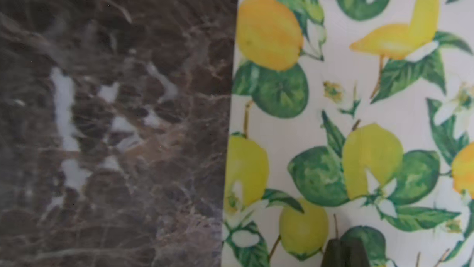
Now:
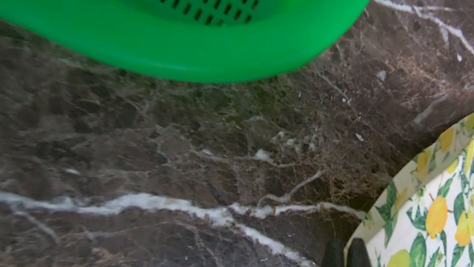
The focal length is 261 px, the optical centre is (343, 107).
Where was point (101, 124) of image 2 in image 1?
out of view
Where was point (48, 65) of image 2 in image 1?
out of view
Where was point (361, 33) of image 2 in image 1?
out of view
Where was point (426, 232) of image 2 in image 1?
out of view
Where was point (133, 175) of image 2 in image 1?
out of view
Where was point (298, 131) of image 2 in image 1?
out of view
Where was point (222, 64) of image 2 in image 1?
moved
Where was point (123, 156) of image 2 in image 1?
out of view
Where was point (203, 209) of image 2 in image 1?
out of view
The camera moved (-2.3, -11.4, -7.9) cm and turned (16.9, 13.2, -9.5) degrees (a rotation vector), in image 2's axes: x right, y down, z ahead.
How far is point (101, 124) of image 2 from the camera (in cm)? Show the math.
Match in image 1: out of view, so can't triangulate
Depth by eye ≈ 14.1 cm
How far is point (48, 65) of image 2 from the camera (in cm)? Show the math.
Match in image 1: out of view, so can't triangulate
Depth by eye ≈ 13.6 cm
